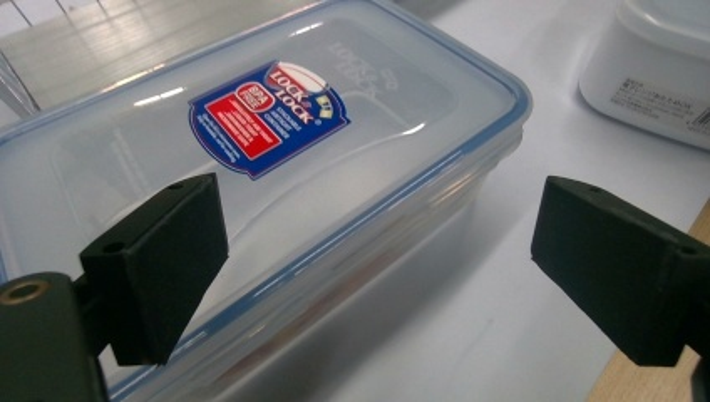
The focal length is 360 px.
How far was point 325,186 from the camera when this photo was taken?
12.1 centimetres

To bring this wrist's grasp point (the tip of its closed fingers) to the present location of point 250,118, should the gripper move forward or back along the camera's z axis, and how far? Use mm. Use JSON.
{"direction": "forward", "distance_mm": 24}

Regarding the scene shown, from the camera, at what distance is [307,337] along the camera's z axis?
6.27 inches

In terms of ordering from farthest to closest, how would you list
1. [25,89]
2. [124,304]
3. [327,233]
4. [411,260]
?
[25,89] → [411,260] → [327,233] → [124,304]

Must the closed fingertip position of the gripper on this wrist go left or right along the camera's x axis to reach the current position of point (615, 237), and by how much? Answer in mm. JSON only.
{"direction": "right", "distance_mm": 44}

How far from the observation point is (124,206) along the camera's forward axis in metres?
0.118

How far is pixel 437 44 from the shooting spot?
0.165 m

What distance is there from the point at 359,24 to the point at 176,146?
104 mm

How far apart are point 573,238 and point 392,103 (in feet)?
0.275

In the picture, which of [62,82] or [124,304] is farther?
[62,82]

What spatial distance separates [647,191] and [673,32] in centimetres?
8.3

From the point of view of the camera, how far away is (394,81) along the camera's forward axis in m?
0.151

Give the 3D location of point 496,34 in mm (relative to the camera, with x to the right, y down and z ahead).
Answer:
(113, -133, 288)

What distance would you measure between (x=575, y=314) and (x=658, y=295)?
0.115m

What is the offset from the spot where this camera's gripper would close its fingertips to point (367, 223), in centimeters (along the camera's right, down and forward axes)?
(-0.6, 0.0, 0.3)

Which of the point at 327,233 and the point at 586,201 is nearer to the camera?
the point at 586,201

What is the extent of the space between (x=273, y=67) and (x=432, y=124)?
2.84 inches

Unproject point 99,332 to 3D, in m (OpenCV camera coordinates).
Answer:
(-0.045, 0.023, 0.063)

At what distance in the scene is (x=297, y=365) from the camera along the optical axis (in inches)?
6.01

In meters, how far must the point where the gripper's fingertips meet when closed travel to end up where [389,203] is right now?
0.009

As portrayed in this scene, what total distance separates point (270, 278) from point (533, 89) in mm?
231

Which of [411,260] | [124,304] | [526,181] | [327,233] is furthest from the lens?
[526,181]

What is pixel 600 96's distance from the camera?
0.761 feet

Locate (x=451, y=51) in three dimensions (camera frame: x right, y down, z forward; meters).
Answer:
(0.043, -0.067, 0.163)

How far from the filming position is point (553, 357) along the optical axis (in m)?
0.154

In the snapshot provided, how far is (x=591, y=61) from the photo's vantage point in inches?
9.12

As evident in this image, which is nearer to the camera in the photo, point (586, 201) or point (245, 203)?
point (586, 201)
